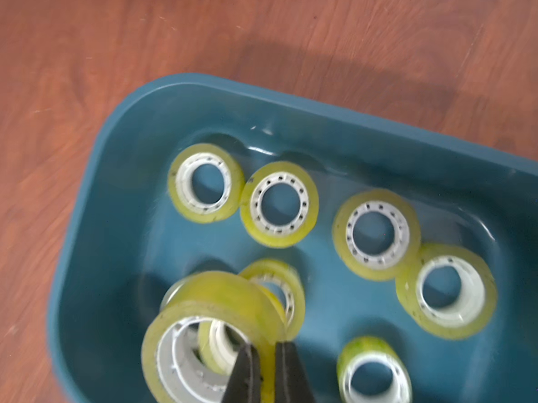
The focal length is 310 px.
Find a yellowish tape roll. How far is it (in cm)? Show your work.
Pixel: (455, 322)
Endpoints: (421, 327), (476, 255)
Span in the image = √((476 − 421)² + (327 − 255)²) = 91 px
Actual span ≈ 4.8 cm
Distance from the camera = focal length × actual span / span in the image = 310 × 4.8 / 91 = 16.4 cm
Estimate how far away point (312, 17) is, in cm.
21.1
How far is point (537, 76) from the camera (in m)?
0.192
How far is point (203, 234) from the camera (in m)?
0.208
